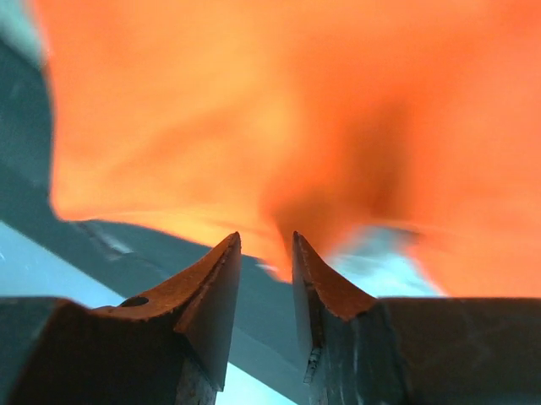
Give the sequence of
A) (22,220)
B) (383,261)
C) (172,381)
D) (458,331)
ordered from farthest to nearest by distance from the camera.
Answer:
(22,220)
(383,261)
(172,381)
(458,331)

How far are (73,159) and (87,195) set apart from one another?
0.018 metres

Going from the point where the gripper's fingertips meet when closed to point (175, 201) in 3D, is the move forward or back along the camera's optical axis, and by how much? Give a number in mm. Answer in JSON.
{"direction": "forward", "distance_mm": 22}

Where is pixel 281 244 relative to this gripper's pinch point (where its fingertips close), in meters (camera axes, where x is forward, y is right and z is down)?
(0.036, 0.008, 0.006)

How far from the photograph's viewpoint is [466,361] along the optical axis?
0.030 metres

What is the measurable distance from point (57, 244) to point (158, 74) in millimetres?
154

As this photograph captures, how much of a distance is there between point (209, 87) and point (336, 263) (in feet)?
0.379

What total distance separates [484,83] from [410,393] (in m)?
0.121

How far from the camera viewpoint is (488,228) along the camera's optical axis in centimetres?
15.4

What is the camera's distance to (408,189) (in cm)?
14.9

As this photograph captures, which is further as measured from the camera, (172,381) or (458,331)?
(172,381)

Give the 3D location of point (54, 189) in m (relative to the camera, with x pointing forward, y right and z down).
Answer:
(0.161, -0.109, -0.006)

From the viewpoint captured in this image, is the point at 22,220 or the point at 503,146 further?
the point at 22,220

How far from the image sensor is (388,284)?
0.632 ft

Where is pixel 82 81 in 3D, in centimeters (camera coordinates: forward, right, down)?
(14.4, -8.5, -5.2)

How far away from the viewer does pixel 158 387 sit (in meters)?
0.058

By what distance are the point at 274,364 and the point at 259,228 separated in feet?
0.495

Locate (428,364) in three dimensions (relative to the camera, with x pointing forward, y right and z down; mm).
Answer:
(30, 14, 15)

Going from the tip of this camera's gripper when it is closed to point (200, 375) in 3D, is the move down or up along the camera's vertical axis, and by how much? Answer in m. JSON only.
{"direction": "down", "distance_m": 0.021}

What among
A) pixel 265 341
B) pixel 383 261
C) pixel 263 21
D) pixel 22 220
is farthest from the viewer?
pixel 265 341

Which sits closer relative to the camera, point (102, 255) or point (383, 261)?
point (383, 261)

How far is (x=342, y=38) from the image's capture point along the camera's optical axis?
115 millimetres

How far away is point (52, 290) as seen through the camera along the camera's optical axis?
263mm

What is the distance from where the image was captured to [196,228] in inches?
7.30

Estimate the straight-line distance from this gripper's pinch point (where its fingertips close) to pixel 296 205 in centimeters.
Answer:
2.8

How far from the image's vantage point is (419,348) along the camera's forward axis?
0.101 ft

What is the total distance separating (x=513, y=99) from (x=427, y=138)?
0.031 meters
